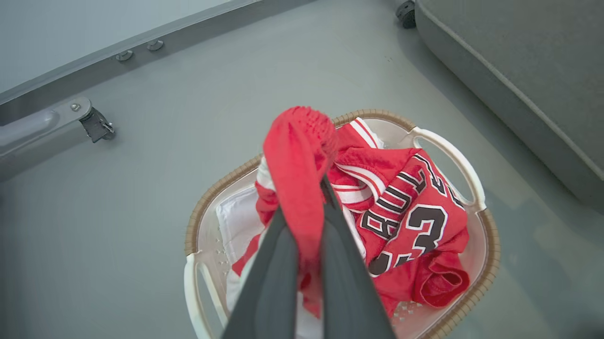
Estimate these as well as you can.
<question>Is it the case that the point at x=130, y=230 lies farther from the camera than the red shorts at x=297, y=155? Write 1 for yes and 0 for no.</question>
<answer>1</answer>
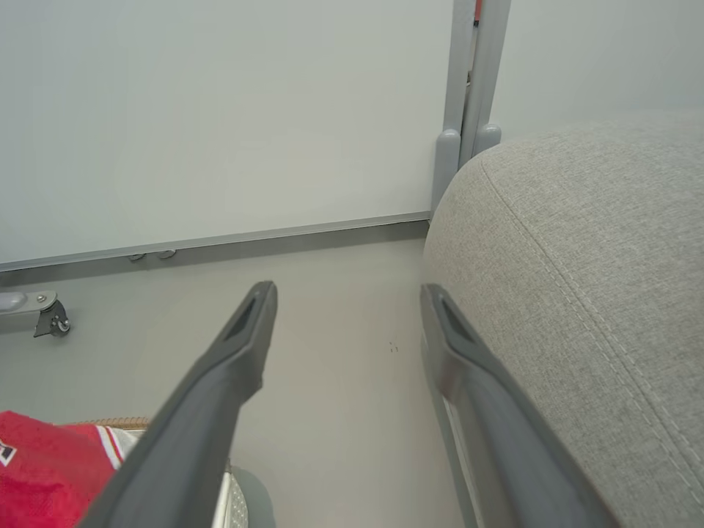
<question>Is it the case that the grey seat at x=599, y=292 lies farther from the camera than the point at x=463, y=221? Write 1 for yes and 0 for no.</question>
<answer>0</answer>
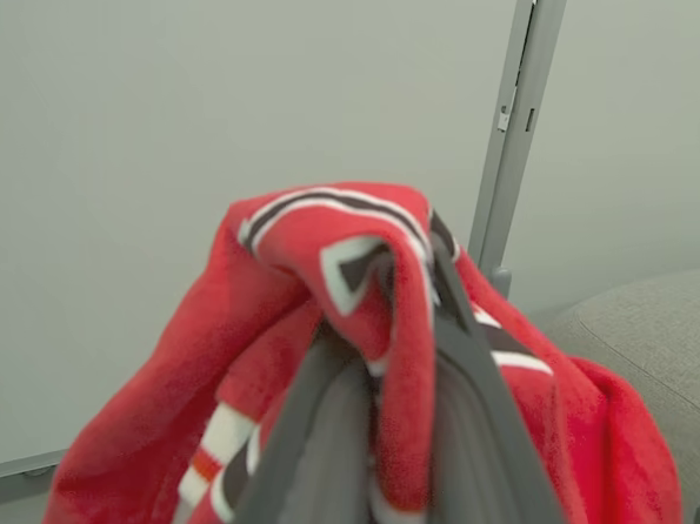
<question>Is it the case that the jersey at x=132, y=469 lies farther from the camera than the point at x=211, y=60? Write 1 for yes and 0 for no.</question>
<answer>0</answer>
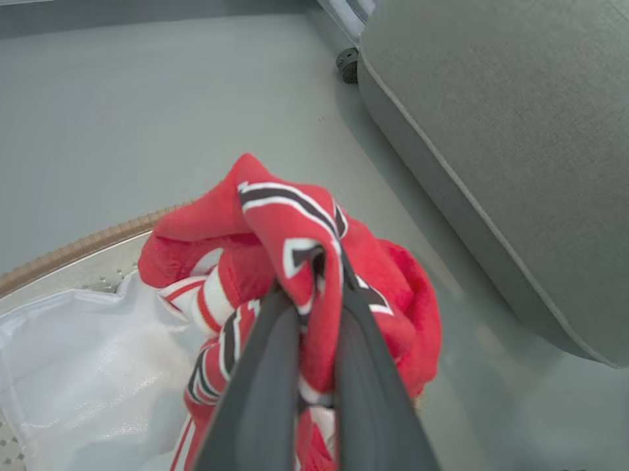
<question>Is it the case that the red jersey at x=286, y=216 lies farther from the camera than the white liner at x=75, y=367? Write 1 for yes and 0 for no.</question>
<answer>0</answer>
